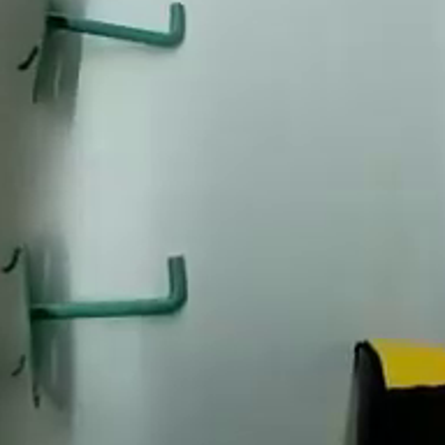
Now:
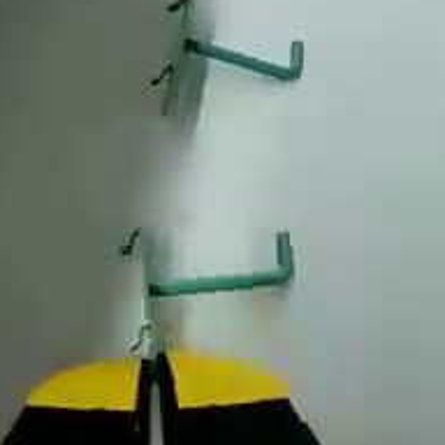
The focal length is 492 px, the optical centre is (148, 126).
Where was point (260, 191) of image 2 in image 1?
[149, 174]
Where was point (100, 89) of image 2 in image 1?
out of view
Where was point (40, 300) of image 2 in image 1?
out of view
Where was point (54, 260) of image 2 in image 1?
out of view
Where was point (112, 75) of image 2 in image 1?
out of view
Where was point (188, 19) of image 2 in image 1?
out of view
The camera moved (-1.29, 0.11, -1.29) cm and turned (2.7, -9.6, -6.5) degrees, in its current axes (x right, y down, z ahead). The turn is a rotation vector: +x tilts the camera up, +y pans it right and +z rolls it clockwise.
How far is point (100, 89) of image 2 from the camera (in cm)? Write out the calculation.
Match in image 1: out of view, so can't triangulate
Estimated depth ≈ 15.9 cm
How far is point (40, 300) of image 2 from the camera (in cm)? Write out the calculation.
Match in image 1: out of view, so can't triangulate
Estimated depth ≈ 13.7 cm
